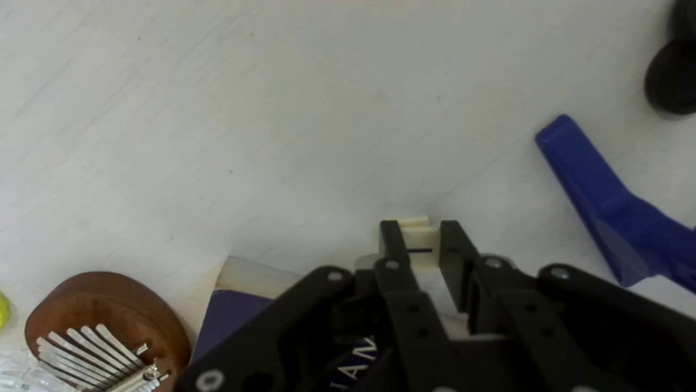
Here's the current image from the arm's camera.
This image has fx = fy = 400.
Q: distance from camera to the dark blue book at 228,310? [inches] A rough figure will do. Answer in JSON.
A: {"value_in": 6}
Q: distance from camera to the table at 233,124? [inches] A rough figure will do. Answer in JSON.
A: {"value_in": 6}
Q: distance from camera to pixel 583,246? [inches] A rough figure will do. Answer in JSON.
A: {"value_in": 8}
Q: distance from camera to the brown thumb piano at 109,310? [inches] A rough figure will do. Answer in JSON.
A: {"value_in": 6}
